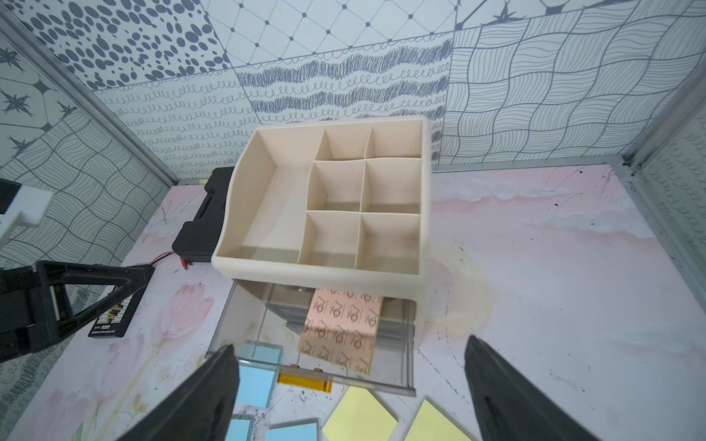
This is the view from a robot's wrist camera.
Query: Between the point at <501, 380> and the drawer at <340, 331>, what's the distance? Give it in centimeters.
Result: approx. 20.1 centimeters
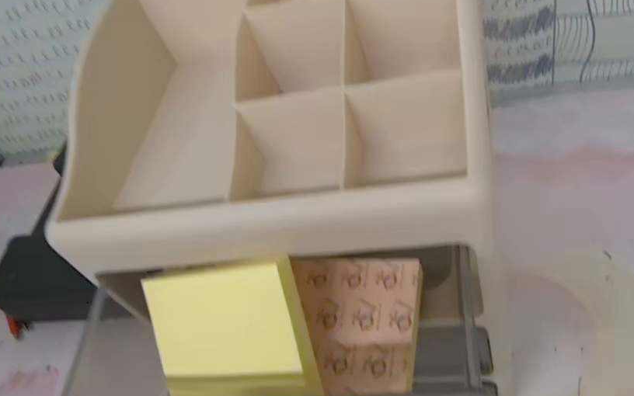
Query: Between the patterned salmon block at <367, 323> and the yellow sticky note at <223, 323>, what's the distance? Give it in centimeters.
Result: approx. 7.1 centimeters
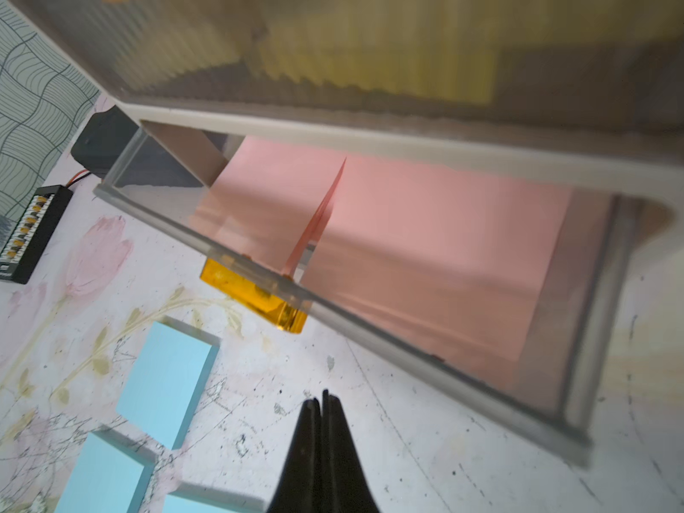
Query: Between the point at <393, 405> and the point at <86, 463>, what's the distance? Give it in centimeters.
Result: approx. 26.4 centimeters
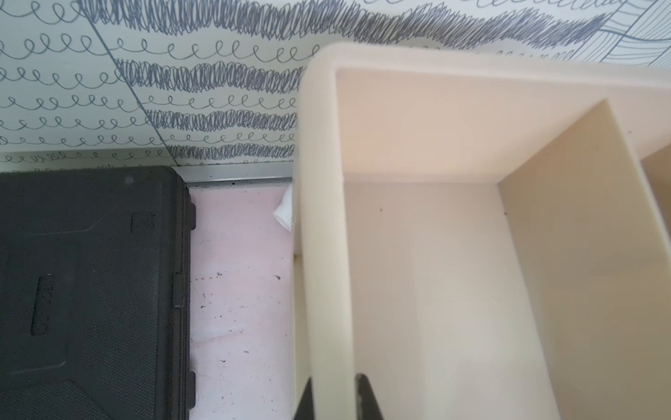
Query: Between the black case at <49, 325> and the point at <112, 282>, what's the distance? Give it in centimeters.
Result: approx. 4.9 centimeters
